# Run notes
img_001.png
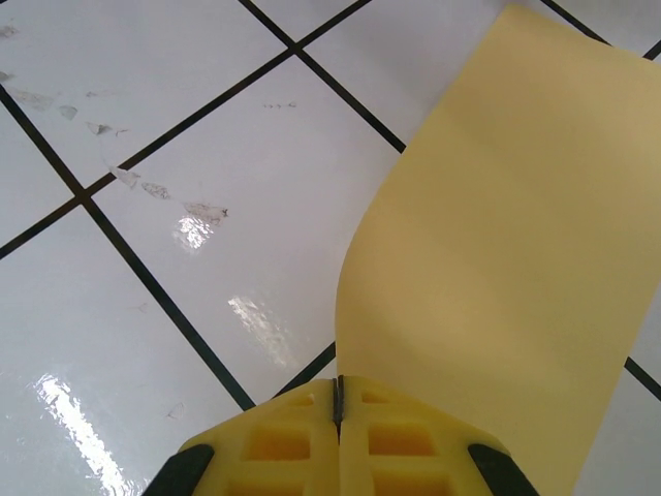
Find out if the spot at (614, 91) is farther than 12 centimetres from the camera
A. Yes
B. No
A. Yes
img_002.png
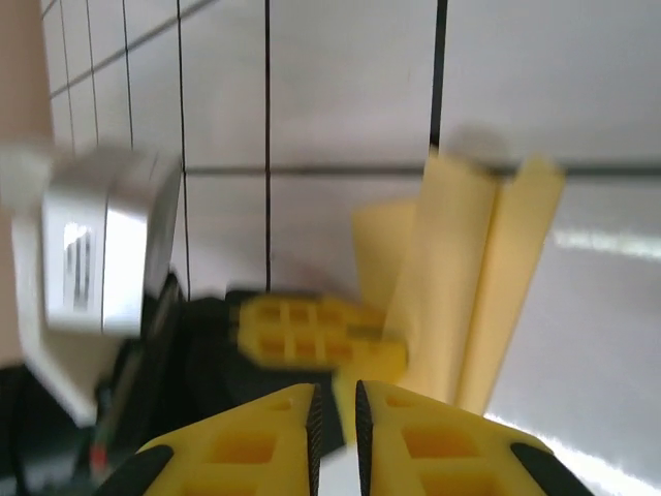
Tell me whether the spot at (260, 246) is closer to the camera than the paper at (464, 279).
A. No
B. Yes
A. No
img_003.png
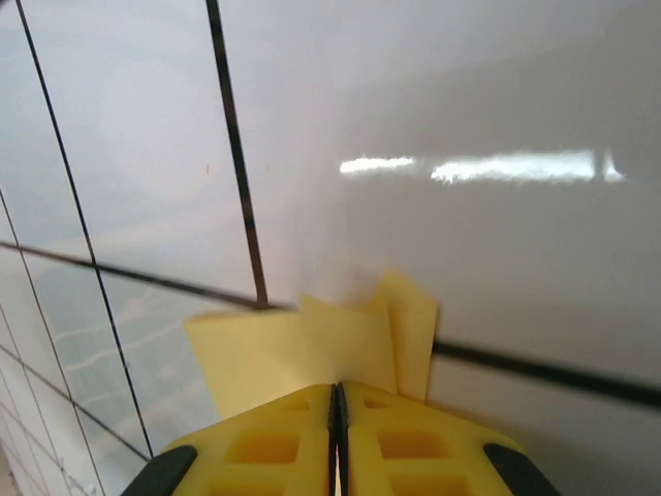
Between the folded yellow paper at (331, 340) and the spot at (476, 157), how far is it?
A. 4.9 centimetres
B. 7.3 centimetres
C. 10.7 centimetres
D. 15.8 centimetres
A. 4.9 centimetres
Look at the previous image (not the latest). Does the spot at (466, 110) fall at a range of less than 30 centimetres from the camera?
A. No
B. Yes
B. Yes
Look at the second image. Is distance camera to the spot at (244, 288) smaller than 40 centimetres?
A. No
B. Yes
B. Yes
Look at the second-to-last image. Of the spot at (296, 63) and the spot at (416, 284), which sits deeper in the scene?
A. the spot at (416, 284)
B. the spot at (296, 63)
B. the spot at (296, 63)
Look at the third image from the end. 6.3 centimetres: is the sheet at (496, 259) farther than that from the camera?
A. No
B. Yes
B. Yes
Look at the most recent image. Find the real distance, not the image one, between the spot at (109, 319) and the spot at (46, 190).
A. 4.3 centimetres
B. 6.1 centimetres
B. 6.1 centimetres
